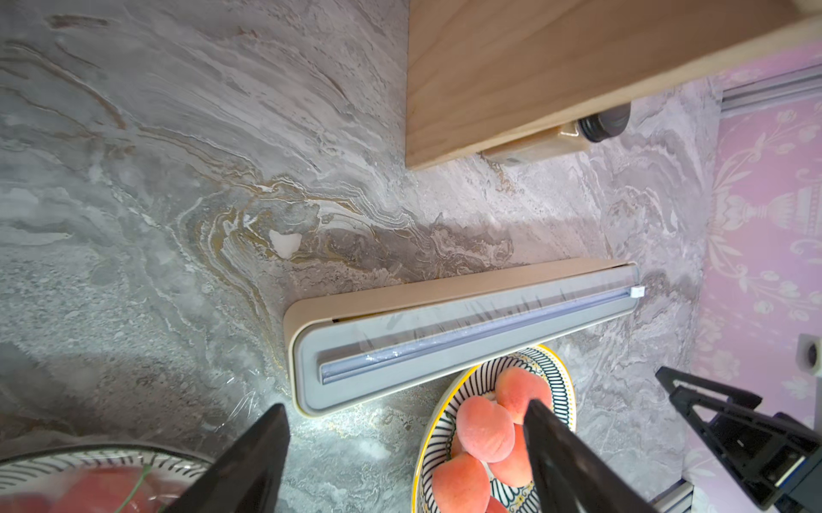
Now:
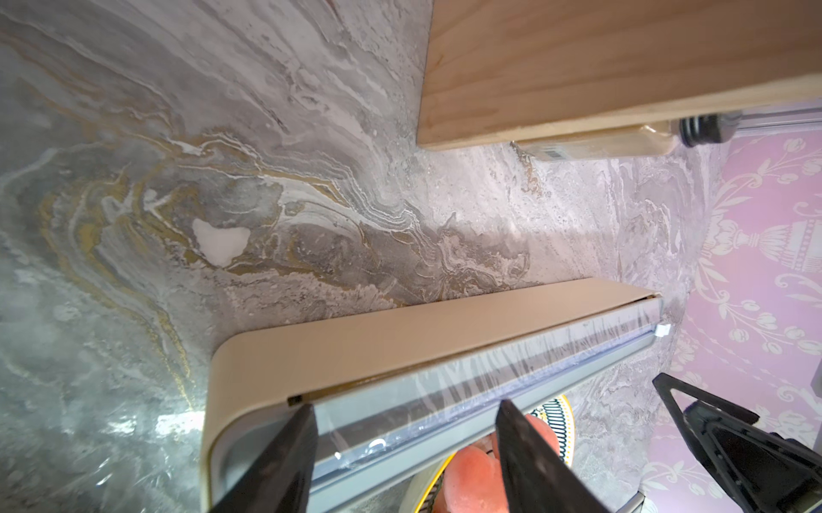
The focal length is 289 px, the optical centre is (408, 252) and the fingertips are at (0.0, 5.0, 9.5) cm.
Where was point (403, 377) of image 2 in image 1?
[403, 312]
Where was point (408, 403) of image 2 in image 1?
[409, 330]
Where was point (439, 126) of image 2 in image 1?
[417, 153]
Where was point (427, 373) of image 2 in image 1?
[420, 311]
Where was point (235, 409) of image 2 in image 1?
[305, 325]
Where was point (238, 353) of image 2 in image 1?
[299, 308]
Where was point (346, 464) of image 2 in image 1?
[371, 359]
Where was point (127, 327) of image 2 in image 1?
[237, 297]
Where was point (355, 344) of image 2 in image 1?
[373, 301]
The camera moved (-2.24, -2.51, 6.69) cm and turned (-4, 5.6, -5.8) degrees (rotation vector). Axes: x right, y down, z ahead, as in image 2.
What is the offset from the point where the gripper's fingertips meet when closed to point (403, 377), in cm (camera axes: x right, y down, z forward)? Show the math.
In image 1: (403, 312)
Lens distortion: small
Corrected for the turn = (403, 312) rotated by (4, -5.6, 5.8) degrees = (370, 289)
Shift in y = 289 − 377 = -88 px
Pixels from centre = 289 − 252 = 37 px
Depth = (focal length × move down − pixels from centre × move ahead) / shift = (289 × (-2.51) − 37 × 6.69) / (-88) = (-725.39 − 247.53) / (-88) = -972.92 / (-88) = 11.1 cm
Right of the camera ≈ -0.2 cm
Down from the camera ≈ 4.5 cm
Offset = (right, down, depth) − fingertips = (-0.2, 4.5, 11.1) − (0.0, 5.0, 9.5) = (-0.2, -0.5, 1.6) cm
Between the fingers? no
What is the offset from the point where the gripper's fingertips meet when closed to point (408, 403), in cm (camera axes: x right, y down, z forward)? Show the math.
In image 1: (409, 330)
Lens distortion: small
Corrected for the turn = (409, 330) rotated by (4, -5.6, 5.8) degrees = (374, 307)
Shift in y = 307 − 403 = -96 px
Pixels from centre = 307 − 252 = 55 px
Depth = (focal length × move down − pixels from centre × move ahead) / shift = (289 × (-2.51) − 55 × 6.69) / (-96) = (-725.39 − 367.95) / (-96) = -1093.34 / (-96) = 11.4 cm
Right of the camera ≈ 0.0 cm
Down from the camera ≈ 5.6 cm
Offset = (right, down, depth) − fingertips = (0.0, 5.6, 11.4) − (0.0, 5.0, 9.5) = (0.0, 0.6, 1.9) cm
Between the fingers? maybe
